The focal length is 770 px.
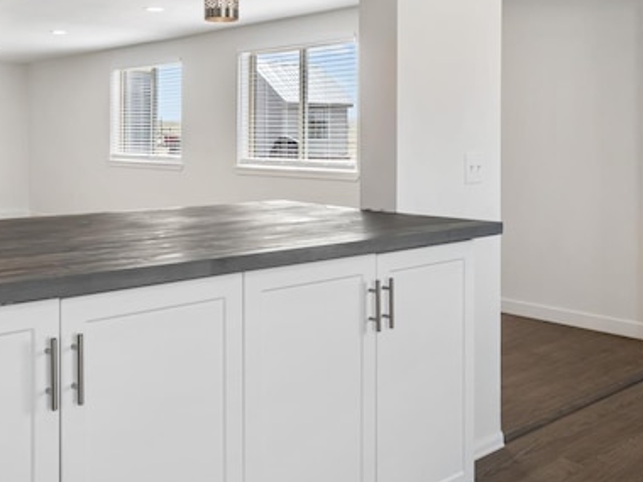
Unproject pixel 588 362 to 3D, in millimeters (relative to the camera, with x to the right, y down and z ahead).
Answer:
(1414, 646, 4307)

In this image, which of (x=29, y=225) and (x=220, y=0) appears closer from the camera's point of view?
(x=29, y=225)

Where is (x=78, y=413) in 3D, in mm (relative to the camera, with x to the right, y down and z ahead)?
(-458, 326, 1428)

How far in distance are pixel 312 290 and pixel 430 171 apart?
1.10 meters

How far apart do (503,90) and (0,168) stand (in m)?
7.55

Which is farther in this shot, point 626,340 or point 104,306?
point 626,340

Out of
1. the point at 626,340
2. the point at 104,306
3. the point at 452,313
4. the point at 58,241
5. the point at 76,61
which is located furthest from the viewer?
the point at 76,61

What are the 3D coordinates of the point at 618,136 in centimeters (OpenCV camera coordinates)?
(180, -65, 487)

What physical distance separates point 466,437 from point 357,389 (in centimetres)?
54

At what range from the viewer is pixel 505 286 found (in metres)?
5.55

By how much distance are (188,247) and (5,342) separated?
52 centimetres

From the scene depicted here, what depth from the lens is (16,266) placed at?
1.46 meters

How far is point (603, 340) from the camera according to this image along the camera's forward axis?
480 centimetres

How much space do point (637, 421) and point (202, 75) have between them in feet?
16.9

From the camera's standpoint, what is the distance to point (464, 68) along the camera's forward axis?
2.90 meters

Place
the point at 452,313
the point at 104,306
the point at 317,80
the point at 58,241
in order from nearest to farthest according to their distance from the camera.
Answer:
the point at 104,306 < the point at 58,241 < the point at 452,313 < the point at 317,80

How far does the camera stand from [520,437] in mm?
3230

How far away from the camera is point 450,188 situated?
9.49 ft

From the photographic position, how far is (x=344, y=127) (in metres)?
6.15

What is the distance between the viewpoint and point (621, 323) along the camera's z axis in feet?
16.2

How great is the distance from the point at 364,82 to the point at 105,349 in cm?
161

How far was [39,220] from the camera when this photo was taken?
2.23 meters
